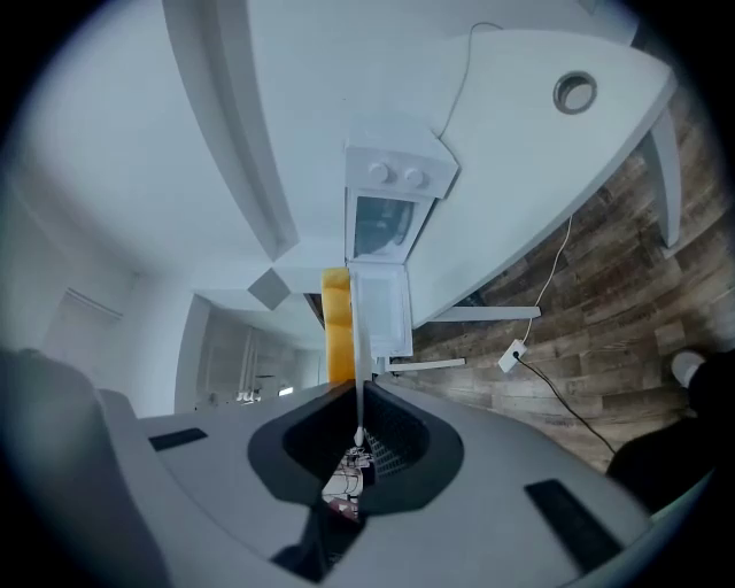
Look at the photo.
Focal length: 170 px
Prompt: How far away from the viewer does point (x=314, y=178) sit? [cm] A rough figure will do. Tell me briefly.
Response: Somewhere near 65 cm.

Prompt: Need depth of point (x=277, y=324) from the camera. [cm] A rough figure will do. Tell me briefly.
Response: 249 cm, roughly.

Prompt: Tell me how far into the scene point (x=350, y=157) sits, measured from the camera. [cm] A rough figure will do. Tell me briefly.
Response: 29 cm.

